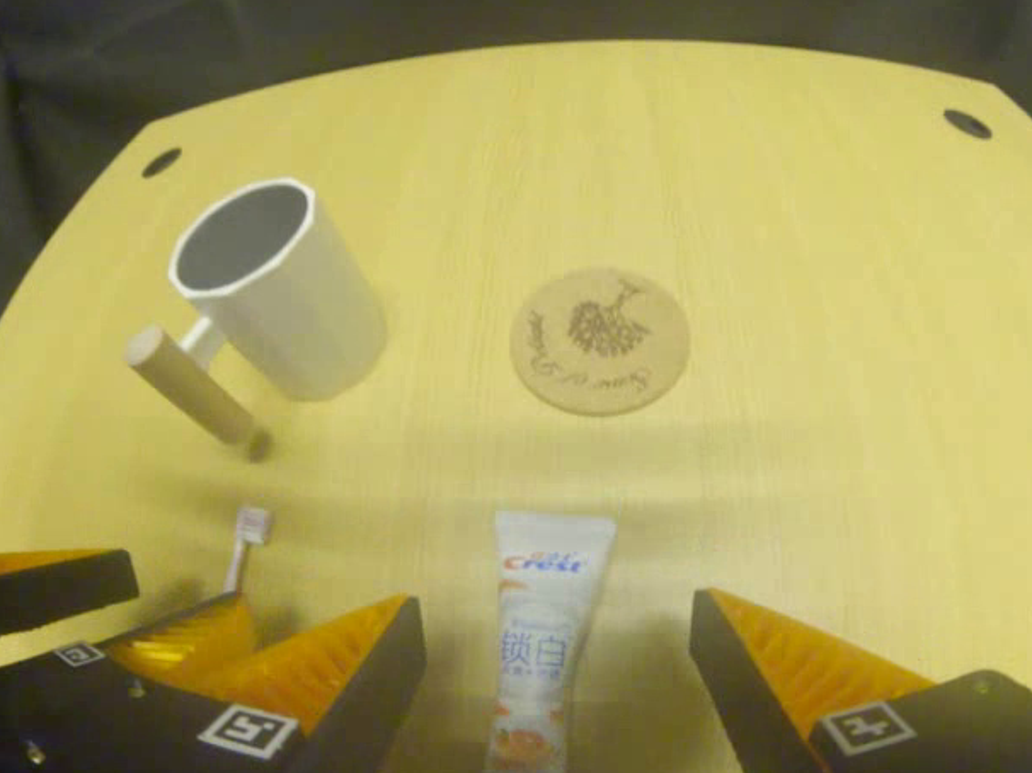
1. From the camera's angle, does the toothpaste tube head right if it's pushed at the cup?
No
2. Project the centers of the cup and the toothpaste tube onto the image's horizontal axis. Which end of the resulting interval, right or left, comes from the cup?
Left
